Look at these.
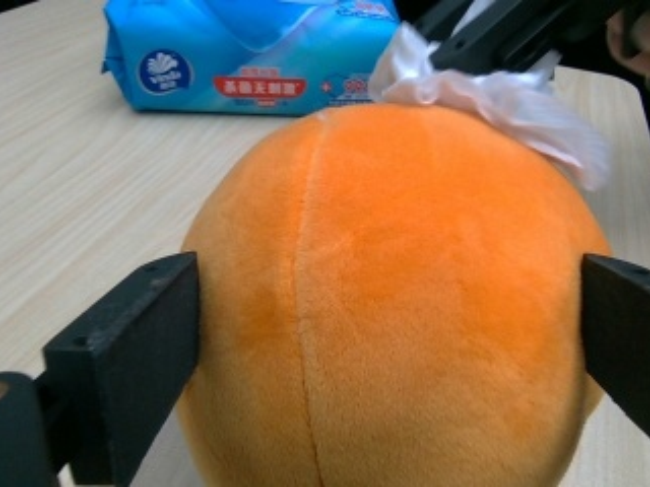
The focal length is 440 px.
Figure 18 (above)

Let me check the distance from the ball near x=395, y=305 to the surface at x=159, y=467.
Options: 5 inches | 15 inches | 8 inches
5 inches
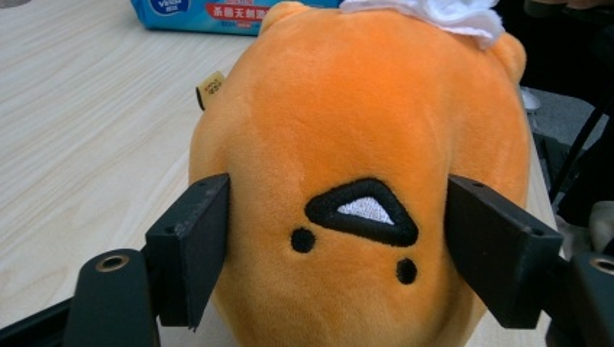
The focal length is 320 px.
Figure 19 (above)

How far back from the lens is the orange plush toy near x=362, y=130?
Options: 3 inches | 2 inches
3 inches
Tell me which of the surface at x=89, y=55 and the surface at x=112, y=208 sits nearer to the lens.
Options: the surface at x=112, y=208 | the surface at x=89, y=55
the surface at x=112, y=208
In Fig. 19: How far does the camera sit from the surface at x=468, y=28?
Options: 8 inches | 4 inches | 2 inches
4 inches
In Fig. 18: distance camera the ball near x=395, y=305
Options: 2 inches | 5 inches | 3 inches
3 inches
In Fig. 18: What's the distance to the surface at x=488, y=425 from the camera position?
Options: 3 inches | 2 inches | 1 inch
3 inches
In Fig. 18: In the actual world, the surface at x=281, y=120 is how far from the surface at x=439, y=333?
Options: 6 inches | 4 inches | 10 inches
10 inches
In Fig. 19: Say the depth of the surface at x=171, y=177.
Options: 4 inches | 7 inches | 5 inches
7 inches
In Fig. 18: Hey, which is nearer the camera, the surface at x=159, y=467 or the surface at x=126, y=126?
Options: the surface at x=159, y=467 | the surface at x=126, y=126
the surface at x=159, y=467
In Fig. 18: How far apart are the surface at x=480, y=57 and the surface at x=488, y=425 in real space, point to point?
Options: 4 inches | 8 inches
4 inches
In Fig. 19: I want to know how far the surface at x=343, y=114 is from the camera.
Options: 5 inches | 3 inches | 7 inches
3 inches
